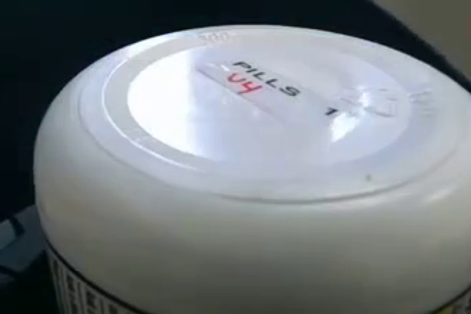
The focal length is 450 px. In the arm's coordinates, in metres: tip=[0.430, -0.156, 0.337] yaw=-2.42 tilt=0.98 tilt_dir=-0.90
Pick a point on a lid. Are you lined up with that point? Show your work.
Lid: at (274, 124)
Where the gripper would land if lowered straight down: (259, 186)
Offset right in the image ~ -0.006 m, after correcting for the viewing angle (in raw pixels, the point is right of the landing spot)
Offset up in the image ~ -0.012 m, after correcting for the viewing angle (in raw pixels, the point is above the landing spot)
Image right, in the arm's axes = (cos(yaw), sin(yaw)) = (cos(-2.42), sin(-2.42)) = (-0.751, -0.661)
Image up, in the arm's axes = (-sin(yaw), cos(yaw)) = (0.661, -0.751)
Move = offset right * image right + offset up * image up = -0.006 * (-0.751, -0.661) + (-0.012) * (0.661, -0.751) = (-0.003, 0.013) m
Target = tip + move = (0.430, -0.156) + (-0.003, 0.013) = (0.427, -0.143) m
Length of the move = sqrt((-0.003)**2 + 0.013**2) = 0.013 m
Lined up (within 0.02 m)? 0.013 < 0.02, so yes
